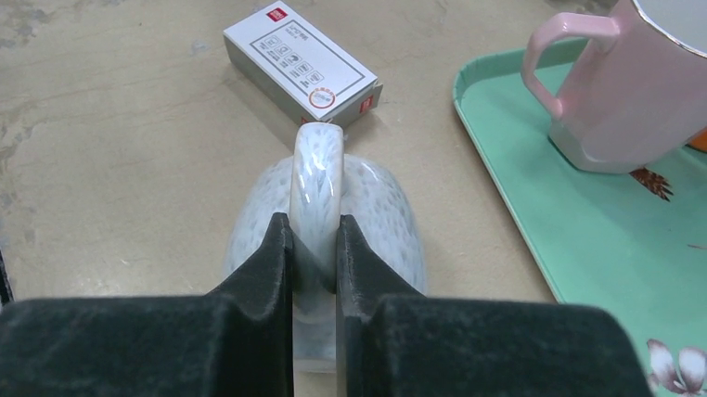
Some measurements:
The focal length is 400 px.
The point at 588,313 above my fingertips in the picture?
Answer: no
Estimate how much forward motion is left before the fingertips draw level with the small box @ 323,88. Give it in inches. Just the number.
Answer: 5.3
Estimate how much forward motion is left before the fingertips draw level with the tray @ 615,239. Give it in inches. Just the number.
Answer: 1.9
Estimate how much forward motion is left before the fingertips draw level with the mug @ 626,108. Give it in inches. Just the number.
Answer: 3.3
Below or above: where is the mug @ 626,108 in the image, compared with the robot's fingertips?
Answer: above
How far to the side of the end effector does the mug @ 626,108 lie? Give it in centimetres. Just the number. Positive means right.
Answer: 16.6
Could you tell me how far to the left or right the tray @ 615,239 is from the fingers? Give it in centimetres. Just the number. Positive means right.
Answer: 18.8
